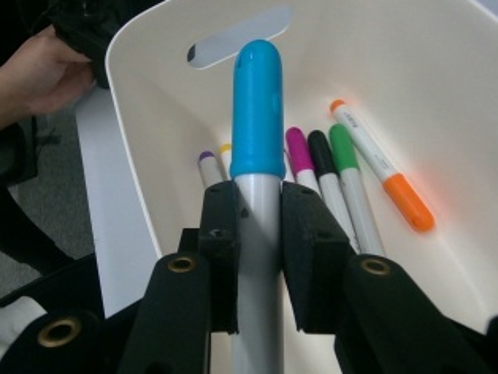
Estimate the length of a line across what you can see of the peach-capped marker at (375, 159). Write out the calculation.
Real span ≈ 12.9 cm
Edges: (333, 102), (428, 229)
Span in the image = √((428 - 333)² + (229 - 102)²) = 159 px
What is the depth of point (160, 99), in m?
0.255
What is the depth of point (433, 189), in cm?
25.3
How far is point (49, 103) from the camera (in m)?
0.349
